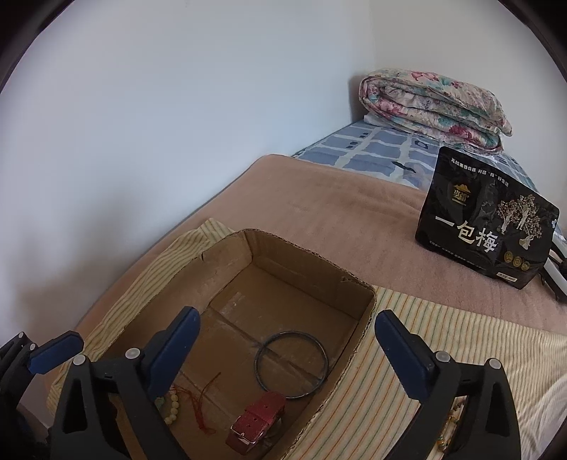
Q: what's the gap in depth from the red watch strap at pixel 257,423 to the striped cloth at pixel 408,407
Round it. Use a full sentence.
A: Behind the red watch strap at pixel 257,423, at a greater camera distance, sits the striped cloth at pixel 408,407, by 3 cm.
Q: closer to camera: the open cardboard box at pixel 227,255 or the folded floral quilt at pixel 436,106? Use a full sentence.
A: The nearer to the camera, of the open cardboard box at pixel 227,255 and the folded floral quilt at pixel 436,106, is the open cardboard box.
Q: Find the distance between the brown blanket at pixel 319,212 and the camera. Round it. Use a full sentence.
A: The brown blanket at pixel 319,212 lies at roughly 36 cm from the camera.
Q: From where this photo was taken, how far away is the spot at 407,311? Round it. Use a full sentence.
A: In camera coordinates, the spot at 407,311 has a depth of 21 cm.
Q: Tell which is farther away: the spot at 192,402 or the spot at 402,312. Use a full sentence.
A: Out of the spot at 192,402 and the spot at 402,312, the one further from the camera is the spot at 402,312.
Q: Could you estimate how far the spot at 202,73 is from the camera? Round it. Use a full sentence.
A: The spot at 202,73 sits 29 cm from the camera.
Q: Can you measure the folded floral quilt at pixel 436,106 to the spot at 160,178? Round it. Use a full sentence.
A: distance from the folded floral quilt at pixel 436,106 to the spot at 160,178 is roughly 103 cm
